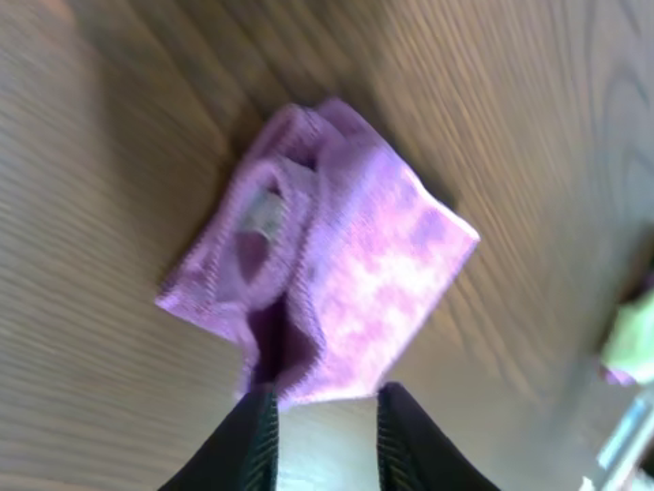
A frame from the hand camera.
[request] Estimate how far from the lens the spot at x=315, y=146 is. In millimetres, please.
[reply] 171mm
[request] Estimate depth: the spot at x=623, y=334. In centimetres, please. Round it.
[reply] 58cm
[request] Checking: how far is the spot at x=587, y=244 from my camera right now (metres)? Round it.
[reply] 0.44m
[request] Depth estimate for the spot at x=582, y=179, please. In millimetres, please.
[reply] 385mm
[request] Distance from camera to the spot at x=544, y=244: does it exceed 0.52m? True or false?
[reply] false
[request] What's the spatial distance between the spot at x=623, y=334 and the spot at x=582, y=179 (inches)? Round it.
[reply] 12in
